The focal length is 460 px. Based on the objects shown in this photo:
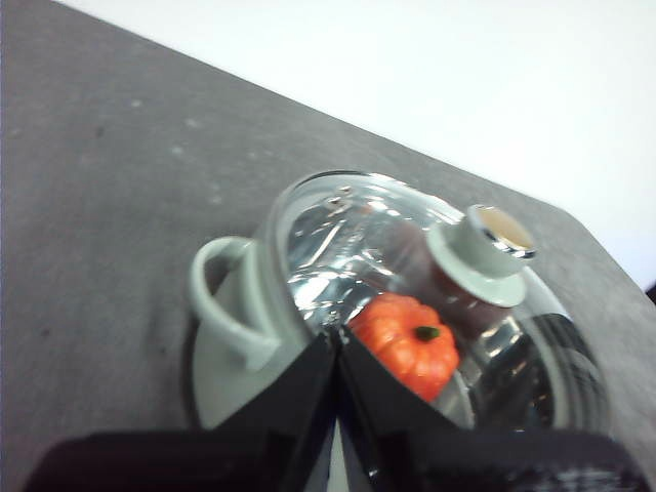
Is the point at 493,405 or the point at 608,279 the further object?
the point at 608,279

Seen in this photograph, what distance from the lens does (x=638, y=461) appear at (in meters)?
0.532

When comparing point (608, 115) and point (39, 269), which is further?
point (608, 115)

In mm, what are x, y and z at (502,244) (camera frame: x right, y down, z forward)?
(92, -1, 257)

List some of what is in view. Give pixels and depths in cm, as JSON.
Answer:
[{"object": "pumpkin", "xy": [409, 342], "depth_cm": 30.6}]

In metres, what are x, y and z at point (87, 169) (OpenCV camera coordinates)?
(-0.227, -0.071, 0.428)

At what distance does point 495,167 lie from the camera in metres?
1.045

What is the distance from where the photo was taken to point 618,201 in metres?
1.215

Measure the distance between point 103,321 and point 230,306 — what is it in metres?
0.125

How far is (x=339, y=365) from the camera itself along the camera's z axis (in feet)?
0.354

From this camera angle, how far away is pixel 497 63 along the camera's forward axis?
0.852 metres

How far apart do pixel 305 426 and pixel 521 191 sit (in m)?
1.136

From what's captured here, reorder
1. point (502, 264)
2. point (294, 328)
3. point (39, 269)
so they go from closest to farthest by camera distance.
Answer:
point (294, 328)
point (502, 264)
point (39, 269)

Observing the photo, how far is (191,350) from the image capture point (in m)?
0.346

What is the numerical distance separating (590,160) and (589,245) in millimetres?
198

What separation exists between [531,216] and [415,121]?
13.47 inches

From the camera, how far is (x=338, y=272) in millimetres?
400

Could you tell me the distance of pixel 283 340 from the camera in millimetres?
223
